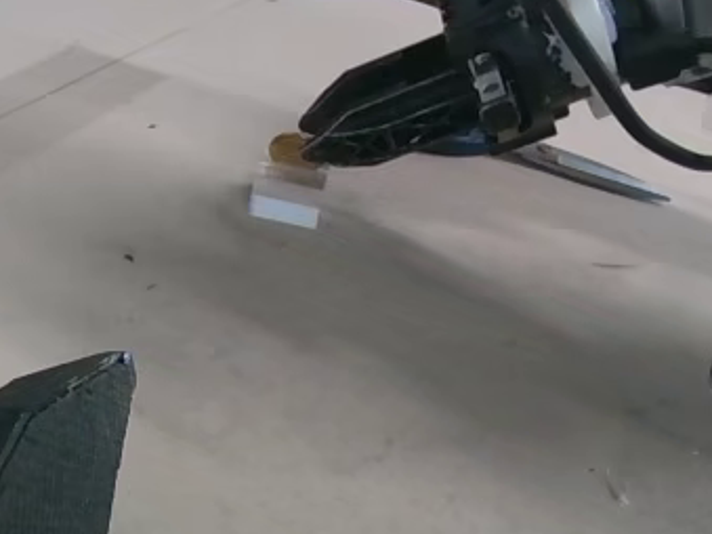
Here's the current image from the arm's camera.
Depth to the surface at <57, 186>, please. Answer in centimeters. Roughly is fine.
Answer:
~33 centimeters
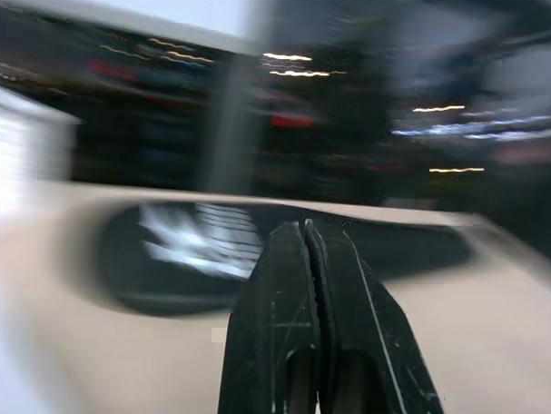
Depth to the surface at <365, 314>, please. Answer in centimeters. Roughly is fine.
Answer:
~6 centimeters
